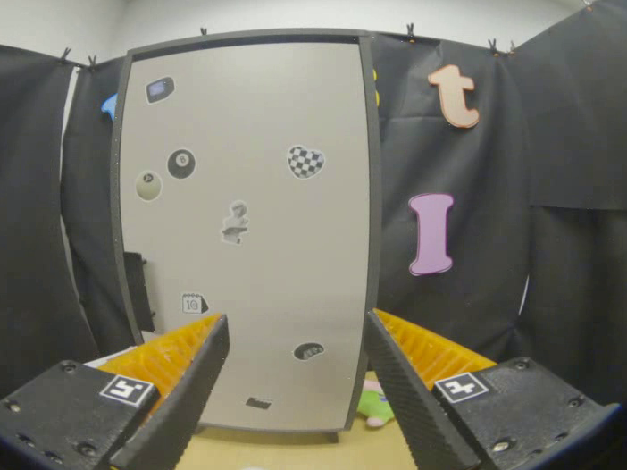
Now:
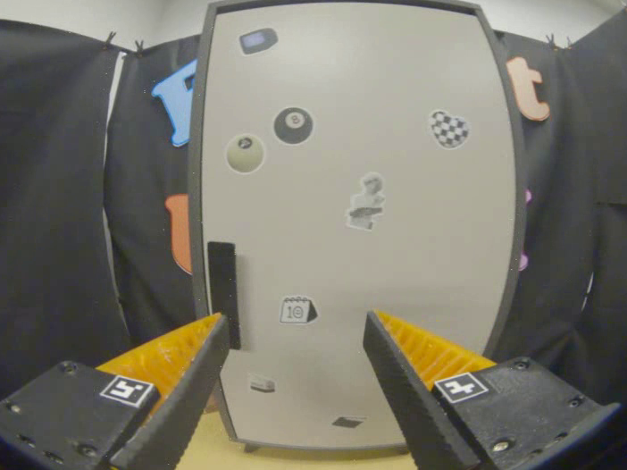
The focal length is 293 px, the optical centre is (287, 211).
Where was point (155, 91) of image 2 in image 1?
[105, 106]
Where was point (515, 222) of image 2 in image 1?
[370, 236]
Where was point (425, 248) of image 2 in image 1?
[285, 259]
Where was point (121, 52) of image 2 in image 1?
[76, 67]
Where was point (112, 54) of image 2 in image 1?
[67, 69]
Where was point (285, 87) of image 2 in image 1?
[177, 131]
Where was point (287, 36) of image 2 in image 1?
[181, 84]
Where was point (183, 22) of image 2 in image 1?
[133, 36]
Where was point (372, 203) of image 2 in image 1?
[238, 224]
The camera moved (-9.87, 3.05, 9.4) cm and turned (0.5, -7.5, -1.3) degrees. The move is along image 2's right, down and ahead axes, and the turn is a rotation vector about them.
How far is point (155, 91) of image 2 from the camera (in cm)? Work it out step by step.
In image 1: (105, 106)
Lens distortion: too large to triangulate
Estimated depth ≈ 97.5 cm
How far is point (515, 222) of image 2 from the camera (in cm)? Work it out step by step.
In image 1: (370, 236)
Lens distortion: too large to triangulate
Estimated depth ≈ 25.2 cm
